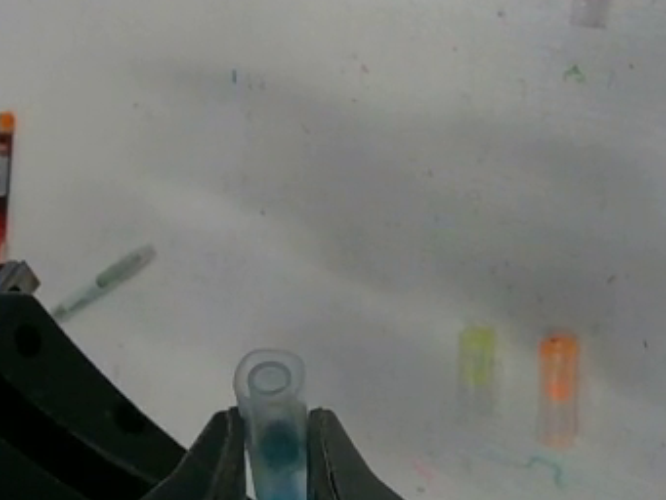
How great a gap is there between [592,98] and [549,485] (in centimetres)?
14.5

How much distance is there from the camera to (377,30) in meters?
0.298

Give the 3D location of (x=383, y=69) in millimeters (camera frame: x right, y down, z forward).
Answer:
(19, -70, 301)

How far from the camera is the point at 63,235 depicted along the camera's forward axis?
0.479 meters

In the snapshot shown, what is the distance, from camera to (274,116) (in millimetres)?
342

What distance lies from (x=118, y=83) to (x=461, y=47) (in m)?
0.208

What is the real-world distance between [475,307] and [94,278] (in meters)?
0.264

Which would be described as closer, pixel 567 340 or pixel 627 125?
pixel 627 125

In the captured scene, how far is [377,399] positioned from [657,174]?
155 mm

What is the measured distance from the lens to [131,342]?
0.459 meters

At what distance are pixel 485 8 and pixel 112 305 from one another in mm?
293

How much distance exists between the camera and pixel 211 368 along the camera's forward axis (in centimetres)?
41.4

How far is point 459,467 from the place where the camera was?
0.322 m

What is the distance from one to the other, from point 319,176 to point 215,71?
0.076m

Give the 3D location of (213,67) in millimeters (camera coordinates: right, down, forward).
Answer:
(-56, -85, 359)

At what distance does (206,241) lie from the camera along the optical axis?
392 mm

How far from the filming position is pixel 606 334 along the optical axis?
268mm

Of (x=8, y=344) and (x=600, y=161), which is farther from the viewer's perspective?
(x=600, y=161)

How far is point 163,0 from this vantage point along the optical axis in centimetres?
37.1

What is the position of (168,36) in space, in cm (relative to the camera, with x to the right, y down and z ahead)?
(-8.0, -10.4, 37.3)

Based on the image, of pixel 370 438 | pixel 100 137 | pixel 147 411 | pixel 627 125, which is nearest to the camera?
pixel 627 125

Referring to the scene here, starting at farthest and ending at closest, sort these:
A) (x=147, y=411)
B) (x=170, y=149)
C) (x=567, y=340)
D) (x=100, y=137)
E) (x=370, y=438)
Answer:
(x=147, y=411)
(x=100, y=137)
(x=170, y=149)
(x=370, y=438)
(x=567, y=340)

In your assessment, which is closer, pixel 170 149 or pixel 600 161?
pixel 600 161
